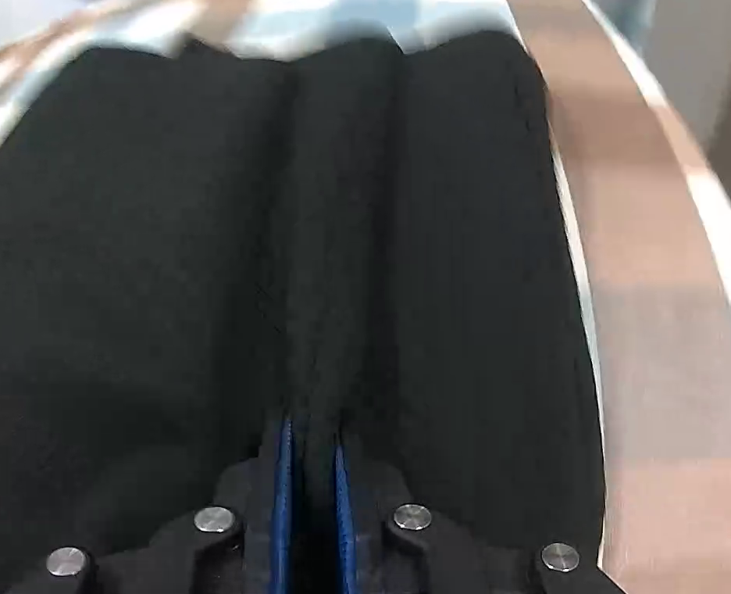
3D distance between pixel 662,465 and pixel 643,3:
105.2 cm.
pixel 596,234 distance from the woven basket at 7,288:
No woven basket in this image.
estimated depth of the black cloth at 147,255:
14.7 cm.
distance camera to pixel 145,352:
12.9 cm.
